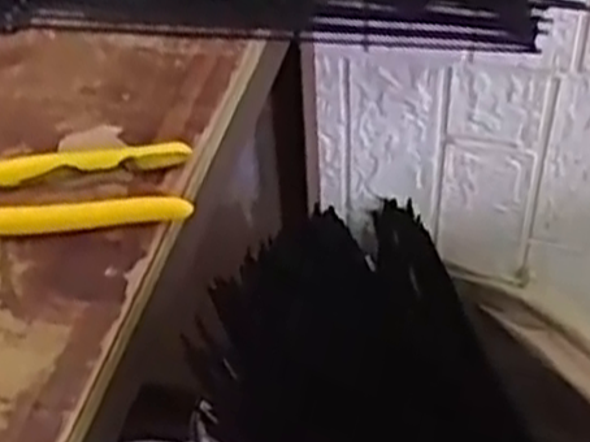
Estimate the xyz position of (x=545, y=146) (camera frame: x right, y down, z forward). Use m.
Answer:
(0.181, -0.054, 0.732)

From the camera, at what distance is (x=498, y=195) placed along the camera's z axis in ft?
2.558

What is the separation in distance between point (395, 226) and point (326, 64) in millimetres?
150

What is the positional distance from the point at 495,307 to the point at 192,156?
15.68 inches

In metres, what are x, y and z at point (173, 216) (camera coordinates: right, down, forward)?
(-0.056, -0.002, 0.473)

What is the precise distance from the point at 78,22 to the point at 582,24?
0.300 meters

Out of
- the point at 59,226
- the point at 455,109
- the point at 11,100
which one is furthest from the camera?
the point at 455,109

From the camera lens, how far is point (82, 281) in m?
0.459

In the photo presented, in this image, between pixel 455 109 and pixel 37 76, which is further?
pixel 455 109

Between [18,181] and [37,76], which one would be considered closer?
[18,181]

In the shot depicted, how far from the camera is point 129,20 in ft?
1.932

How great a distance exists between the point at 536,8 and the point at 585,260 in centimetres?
27.9

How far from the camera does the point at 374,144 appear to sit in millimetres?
774

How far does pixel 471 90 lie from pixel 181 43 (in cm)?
23.2

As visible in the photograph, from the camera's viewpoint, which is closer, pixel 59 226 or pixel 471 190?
pixel 59 226

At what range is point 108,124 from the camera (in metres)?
0.540

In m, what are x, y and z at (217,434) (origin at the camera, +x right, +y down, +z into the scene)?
(-0.058, 0.160, 0.753)

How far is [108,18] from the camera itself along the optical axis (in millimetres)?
590

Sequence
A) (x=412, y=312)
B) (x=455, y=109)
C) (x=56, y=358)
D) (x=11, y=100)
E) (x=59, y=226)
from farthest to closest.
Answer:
(x=412, y=312)
(x=455, y=109)
(x=11, y=100)
(x=59, y=226)
(x=56, y=358)

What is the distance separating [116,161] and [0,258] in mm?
71

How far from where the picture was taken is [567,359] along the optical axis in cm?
76.6

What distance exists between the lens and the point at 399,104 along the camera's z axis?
0.741 meters

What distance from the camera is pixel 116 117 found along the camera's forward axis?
0.541m
